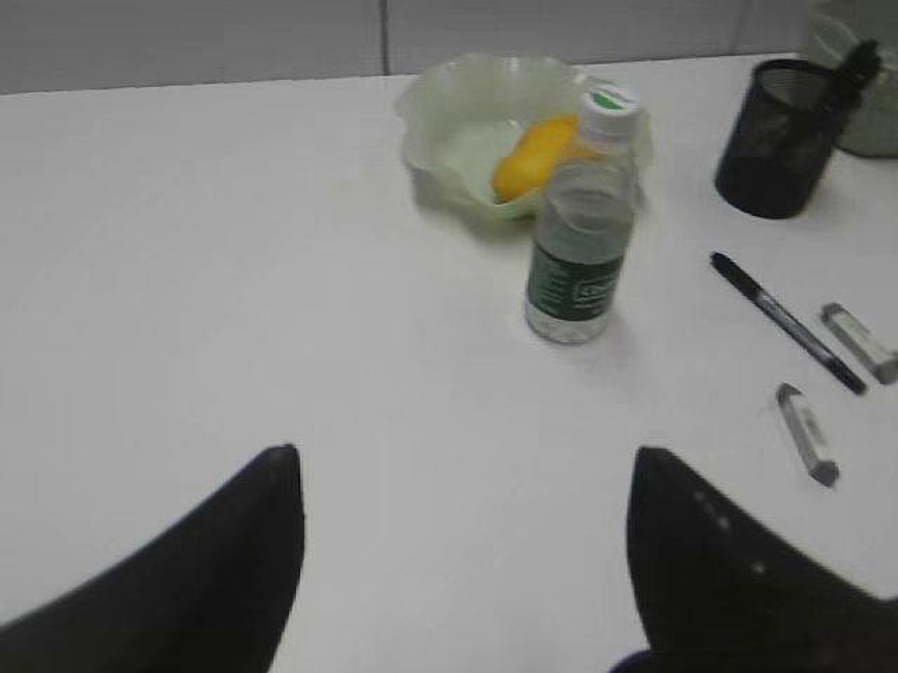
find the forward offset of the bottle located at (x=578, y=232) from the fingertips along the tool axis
About 288 millimeters, forward only.
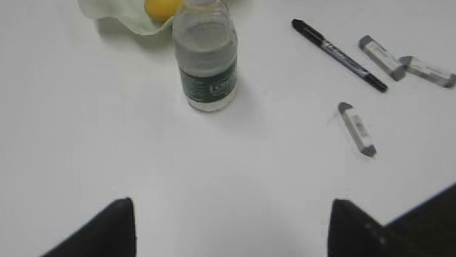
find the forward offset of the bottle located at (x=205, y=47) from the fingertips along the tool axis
About 219 millimeters, forward only.
